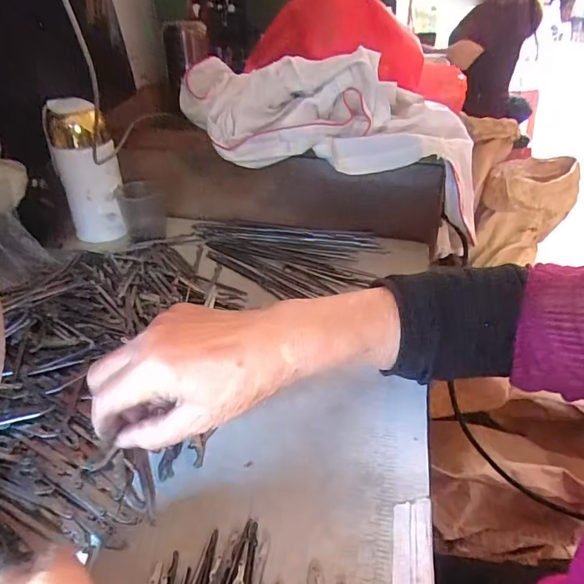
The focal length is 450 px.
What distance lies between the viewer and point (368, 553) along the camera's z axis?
0.252 m

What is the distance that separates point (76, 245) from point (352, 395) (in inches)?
16.16

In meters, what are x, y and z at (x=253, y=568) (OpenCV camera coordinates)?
(-0.021, 0.150, 0.244)

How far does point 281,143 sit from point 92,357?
0.314m

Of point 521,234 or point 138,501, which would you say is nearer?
point 138,501

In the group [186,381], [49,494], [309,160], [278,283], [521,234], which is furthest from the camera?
[521,234]

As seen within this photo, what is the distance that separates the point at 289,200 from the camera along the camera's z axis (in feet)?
1.931

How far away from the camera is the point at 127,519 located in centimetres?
26.9

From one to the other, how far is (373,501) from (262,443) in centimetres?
8.2

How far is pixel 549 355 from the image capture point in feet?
0.985

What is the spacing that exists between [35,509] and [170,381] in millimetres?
123

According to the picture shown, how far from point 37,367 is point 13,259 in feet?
0.532

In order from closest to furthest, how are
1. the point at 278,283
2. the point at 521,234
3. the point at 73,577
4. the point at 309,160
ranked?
the point at 73,577
the point at 278,283
the point at 309,160
the point at 521,234

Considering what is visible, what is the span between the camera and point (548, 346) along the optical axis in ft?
0.978

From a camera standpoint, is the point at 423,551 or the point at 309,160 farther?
the point at 309,160

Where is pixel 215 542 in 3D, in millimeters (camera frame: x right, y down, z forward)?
(-43, 142, 254)

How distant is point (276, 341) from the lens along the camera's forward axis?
0.266 m

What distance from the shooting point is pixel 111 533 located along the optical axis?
0.860ft

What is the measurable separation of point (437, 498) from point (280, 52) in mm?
932

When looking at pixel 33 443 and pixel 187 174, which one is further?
pixel 187 174

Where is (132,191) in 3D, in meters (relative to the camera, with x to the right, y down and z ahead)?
(-0.199, -0.125, 0.561)

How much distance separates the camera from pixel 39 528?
0.262 m

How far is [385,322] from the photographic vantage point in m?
0.302
